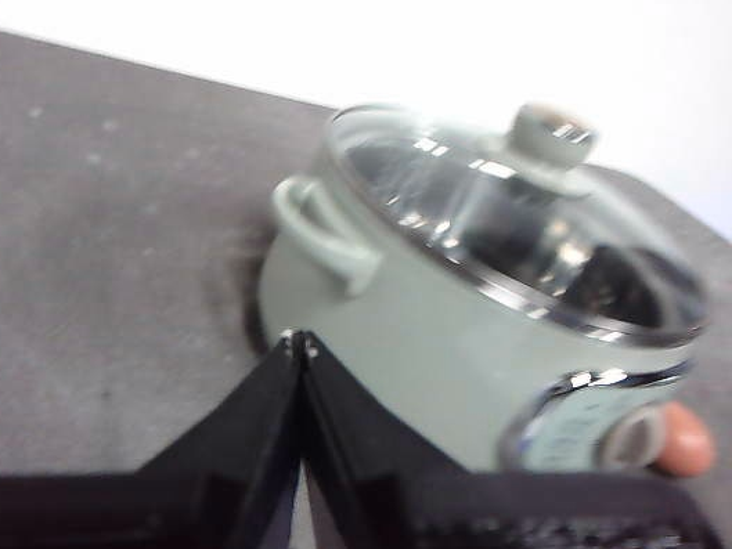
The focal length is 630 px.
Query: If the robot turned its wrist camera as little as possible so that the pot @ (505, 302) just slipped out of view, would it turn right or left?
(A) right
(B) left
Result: B
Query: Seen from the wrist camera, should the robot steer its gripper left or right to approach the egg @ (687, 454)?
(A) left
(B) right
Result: B
